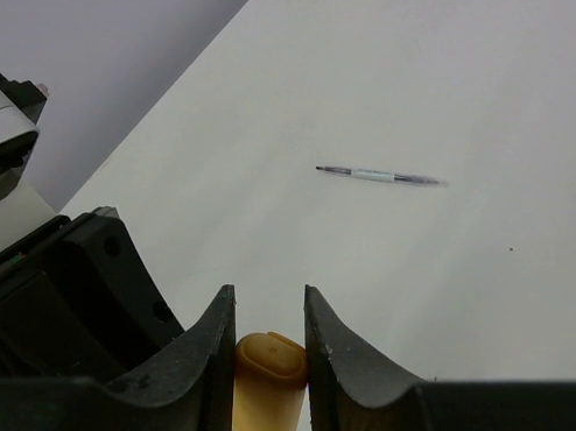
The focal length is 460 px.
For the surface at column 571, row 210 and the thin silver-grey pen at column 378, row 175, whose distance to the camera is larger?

thin silver-grey pen at column 378, row 175

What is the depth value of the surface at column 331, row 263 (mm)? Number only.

465

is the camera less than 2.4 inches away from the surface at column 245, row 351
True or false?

False.

